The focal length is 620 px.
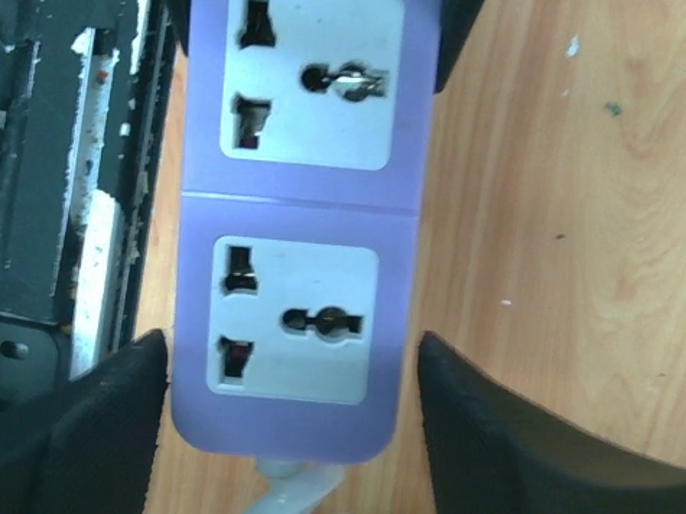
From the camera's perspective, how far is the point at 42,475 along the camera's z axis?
79 mm

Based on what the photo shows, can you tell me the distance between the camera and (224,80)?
12.2 centimetres

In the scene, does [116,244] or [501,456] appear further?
[116,244]

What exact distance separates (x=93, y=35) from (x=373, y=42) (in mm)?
146

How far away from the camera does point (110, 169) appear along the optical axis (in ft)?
0.740

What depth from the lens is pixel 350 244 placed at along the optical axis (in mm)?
128

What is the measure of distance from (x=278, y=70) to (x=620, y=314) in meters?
0.159

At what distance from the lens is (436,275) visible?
8.76 inches

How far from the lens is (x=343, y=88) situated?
0.122 m

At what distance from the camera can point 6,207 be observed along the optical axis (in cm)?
22.7

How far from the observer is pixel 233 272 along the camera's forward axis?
0.130 metres

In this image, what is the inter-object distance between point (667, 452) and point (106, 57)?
247 millimetres

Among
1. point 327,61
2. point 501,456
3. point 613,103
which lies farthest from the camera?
point 613,103

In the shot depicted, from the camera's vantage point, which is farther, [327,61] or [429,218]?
[429,218]

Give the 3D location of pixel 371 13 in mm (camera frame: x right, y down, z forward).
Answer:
(5, -47, 120)

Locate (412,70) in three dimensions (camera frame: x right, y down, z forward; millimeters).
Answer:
(13, -36, 122)

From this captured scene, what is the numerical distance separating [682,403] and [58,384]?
225 mm

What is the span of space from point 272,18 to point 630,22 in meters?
0.151

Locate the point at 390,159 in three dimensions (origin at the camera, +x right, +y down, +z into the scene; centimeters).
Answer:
(0.9, -1.9, 12.5)

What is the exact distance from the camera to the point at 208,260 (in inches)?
5.03

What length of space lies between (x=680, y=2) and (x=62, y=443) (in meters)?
0.230

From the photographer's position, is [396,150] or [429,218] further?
[429,218]

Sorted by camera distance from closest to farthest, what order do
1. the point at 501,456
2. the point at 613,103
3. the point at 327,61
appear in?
the point at 501,456
the point at 327,61
the point at 613,103
